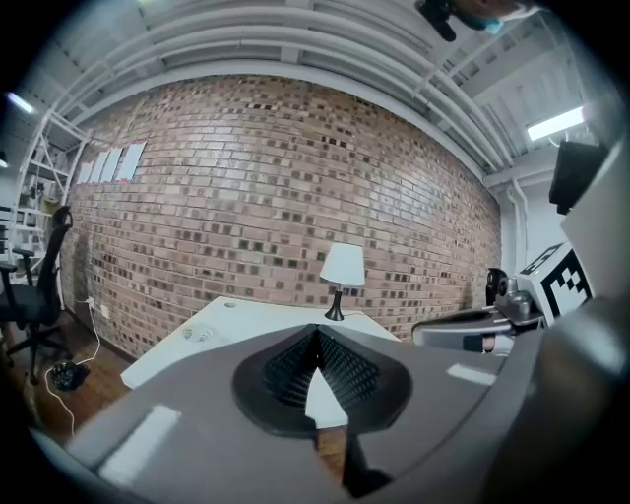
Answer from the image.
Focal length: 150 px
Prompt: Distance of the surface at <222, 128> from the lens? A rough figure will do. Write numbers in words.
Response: sixty-six centimetres

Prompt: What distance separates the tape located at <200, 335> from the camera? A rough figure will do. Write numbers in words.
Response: thirty centimetres

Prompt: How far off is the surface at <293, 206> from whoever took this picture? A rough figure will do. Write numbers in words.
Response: seventy-five centimetres

